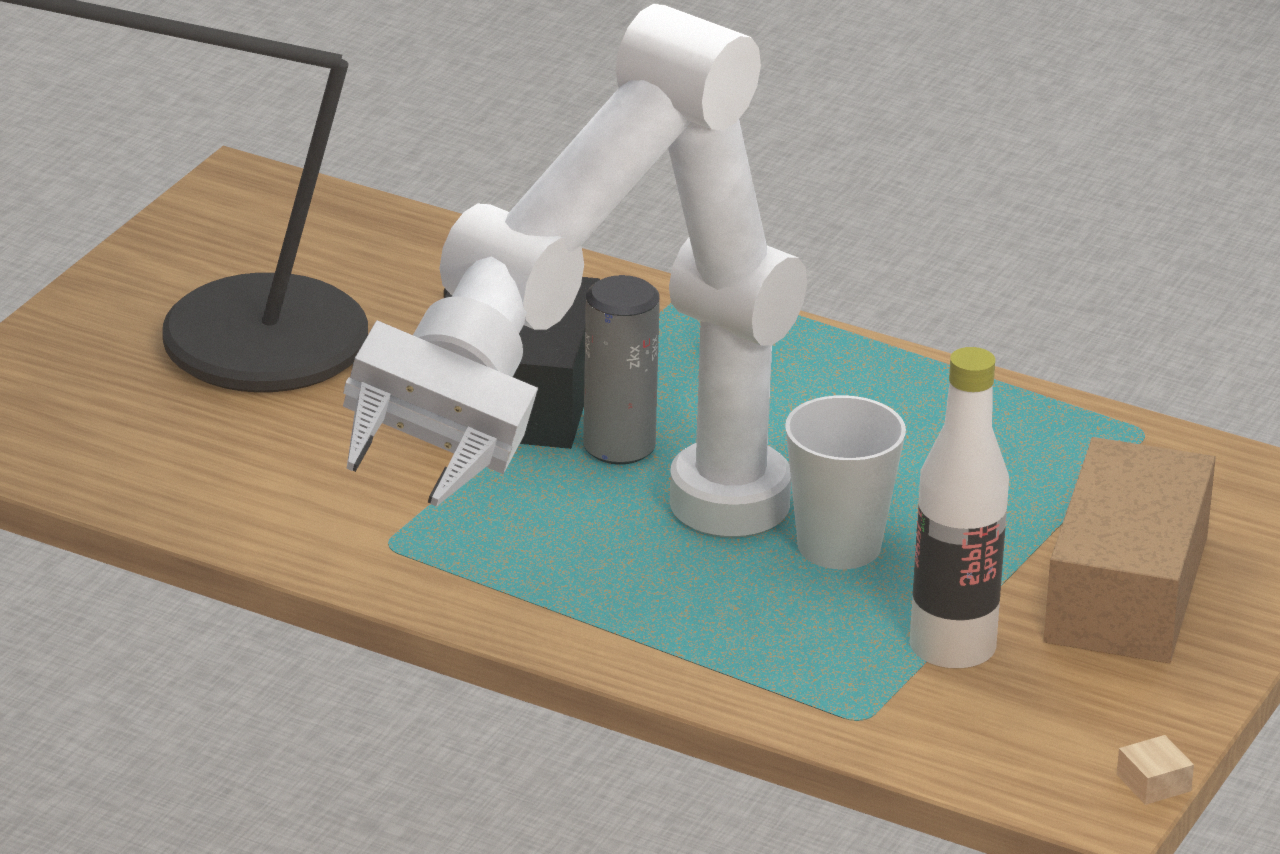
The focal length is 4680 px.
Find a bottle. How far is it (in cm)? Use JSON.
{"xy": [961, 524], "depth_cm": 314.9}
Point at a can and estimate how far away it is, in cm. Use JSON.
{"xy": [621, 369], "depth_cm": 337.1}
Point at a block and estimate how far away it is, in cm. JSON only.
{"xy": [1155, 769], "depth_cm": 308.4}
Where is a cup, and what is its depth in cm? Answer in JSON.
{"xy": [842, 477], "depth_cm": 325.7}
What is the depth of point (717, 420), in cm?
330.9
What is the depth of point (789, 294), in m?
3.265
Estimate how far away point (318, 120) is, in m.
3.447
